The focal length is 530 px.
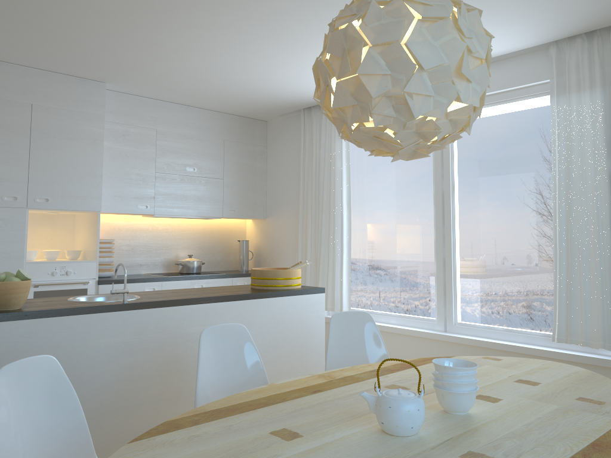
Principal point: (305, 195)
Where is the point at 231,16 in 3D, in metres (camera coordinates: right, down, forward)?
(-0.46, -1.13, 3.33)

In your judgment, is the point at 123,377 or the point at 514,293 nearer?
the point at 123,377

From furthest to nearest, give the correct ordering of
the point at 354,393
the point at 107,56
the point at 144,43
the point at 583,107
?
1. the point at 107,56
2. the point at 144,43
3. the point at 583,107
4. the point at 354,393

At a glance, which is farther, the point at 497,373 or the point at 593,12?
the point at 593,12

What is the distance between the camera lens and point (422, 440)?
1505 millimetres

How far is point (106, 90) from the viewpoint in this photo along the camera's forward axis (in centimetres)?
493

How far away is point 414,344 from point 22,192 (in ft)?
11.4

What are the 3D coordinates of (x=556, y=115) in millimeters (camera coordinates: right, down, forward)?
(1757, -563, 3698)

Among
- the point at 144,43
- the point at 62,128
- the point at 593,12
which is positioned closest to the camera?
the point at 593,12

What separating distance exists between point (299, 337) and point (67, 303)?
5.15 feet

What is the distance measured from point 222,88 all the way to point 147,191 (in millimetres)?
1251

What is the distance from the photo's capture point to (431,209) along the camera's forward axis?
15.1 ft

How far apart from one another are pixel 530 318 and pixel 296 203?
105 inches

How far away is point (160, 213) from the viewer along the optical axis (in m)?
5.23

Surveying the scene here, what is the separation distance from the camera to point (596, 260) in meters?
3.40

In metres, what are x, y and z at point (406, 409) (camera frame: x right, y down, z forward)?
(0.29, 0.61, 1.52)

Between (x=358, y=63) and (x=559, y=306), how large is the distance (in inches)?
107

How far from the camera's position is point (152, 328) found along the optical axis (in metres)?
2.98

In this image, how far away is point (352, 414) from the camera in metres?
1.73

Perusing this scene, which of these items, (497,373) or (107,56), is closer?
(497,373)

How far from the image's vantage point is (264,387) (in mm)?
2039

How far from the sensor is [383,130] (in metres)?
1.77

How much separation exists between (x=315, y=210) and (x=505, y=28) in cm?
262
